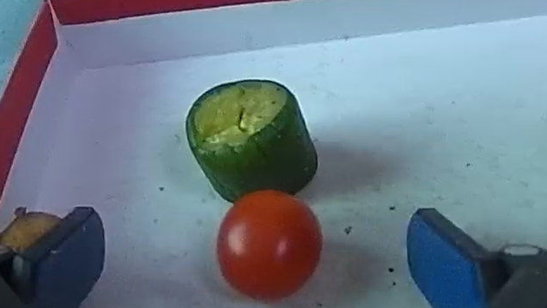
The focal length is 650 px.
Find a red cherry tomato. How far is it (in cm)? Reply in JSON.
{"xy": [267, 239], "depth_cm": 14.9}
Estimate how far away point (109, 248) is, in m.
0.178
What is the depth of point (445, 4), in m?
0.241
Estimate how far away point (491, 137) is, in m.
0.196
